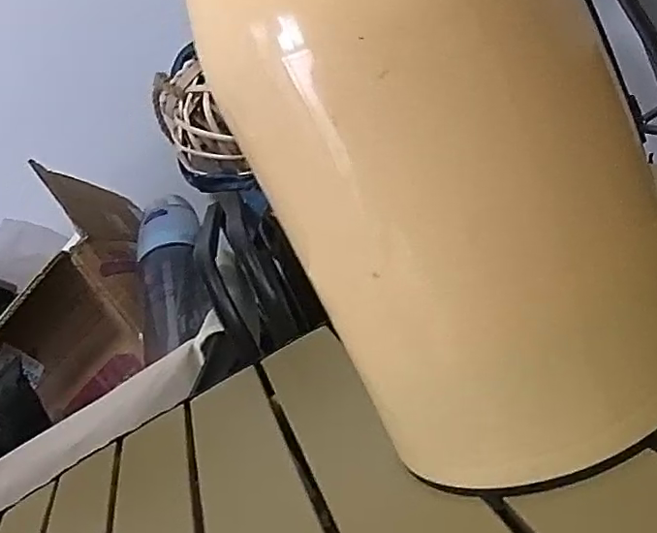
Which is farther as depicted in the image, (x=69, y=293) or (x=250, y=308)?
(x=69, y=293)

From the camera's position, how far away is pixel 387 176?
8.72 inches

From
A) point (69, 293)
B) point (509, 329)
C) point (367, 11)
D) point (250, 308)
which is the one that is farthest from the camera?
point (69, 293)

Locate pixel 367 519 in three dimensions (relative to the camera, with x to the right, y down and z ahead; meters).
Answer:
(0.016, 0.100, 0.274)

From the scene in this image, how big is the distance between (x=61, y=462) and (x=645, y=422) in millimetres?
462

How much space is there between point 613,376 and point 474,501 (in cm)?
7.1

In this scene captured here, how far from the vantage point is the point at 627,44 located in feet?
3.70

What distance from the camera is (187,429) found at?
470 millimetres

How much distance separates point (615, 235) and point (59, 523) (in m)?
0.38

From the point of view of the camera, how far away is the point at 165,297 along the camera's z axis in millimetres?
654

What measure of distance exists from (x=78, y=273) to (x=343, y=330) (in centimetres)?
47.6

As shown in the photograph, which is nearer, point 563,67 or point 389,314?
point 563,67

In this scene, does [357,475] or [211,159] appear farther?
[211,159]

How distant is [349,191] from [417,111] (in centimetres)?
3.4

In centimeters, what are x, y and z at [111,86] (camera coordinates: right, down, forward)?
(-31.3, -27.8, 101.5)

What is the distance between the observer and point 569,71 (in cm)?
21.7

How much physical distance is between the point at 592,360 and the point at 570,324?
0.051 feet

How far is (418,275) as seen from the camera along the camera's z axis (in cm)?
23.0

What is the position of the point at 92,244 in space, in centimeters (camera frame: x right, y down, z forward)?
(-23.9, -3.0, 71.5)

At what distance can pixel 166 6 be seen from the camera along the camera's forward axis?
1.01 metres

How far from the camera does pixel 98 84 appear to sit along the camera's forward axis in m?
1.01

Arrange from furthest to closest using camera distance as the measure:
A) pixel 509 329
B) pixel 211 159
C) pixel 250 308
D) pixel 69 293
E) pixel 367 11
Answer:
pixel 211 159 > pixel 69 293 > pixel 250 308 > pixel 509 329 > pixel 367 11

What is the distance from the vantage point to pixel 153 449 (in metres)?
0.47
